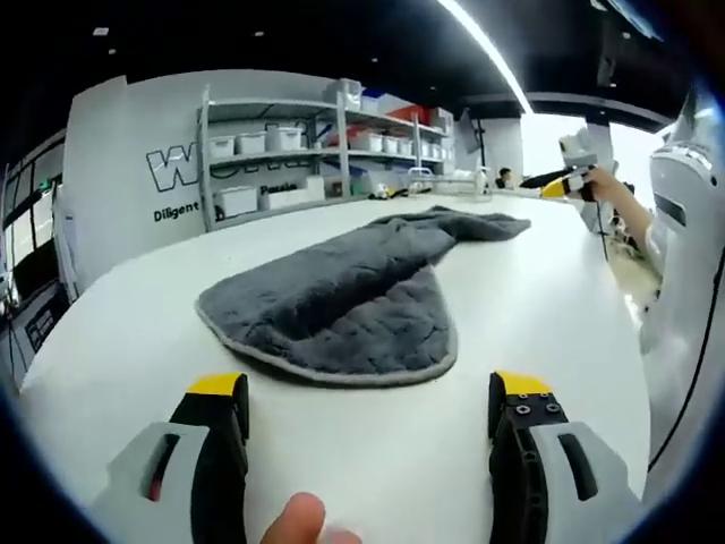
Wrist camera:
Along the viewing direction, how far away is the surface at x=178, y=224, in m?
Approx. 1.91 m.
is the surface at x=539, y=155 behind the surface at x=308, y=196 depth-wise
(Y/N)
Y.
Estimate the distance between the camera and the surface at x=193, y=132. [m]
Approx. 1.74 m.
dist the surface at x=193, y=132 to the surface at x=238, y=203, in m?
Approx. 1.08 m.
